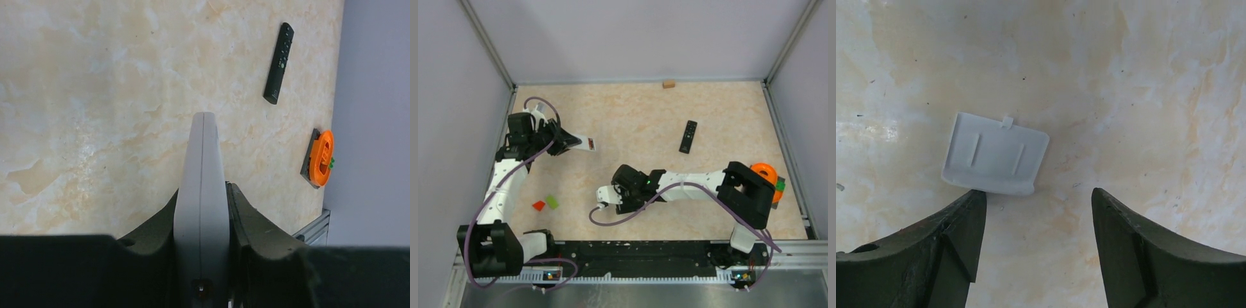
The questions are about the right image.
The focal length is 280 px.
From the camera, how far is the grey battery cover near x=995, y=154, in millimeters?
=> The z-distance from the camera to the grey battery cover near x=995, y=154 is 144 millimeters.
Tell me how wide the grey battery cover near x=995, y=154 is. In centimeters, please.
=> The physical width of the grey battery cover near x=995, y=154 comes out to 4.9 centimeters.
